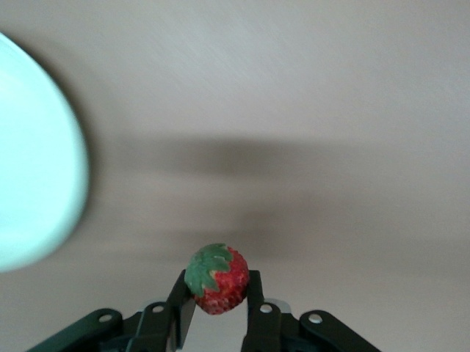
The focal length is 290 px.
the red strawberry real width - 3 centimeters
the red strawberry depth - 13 centimeters
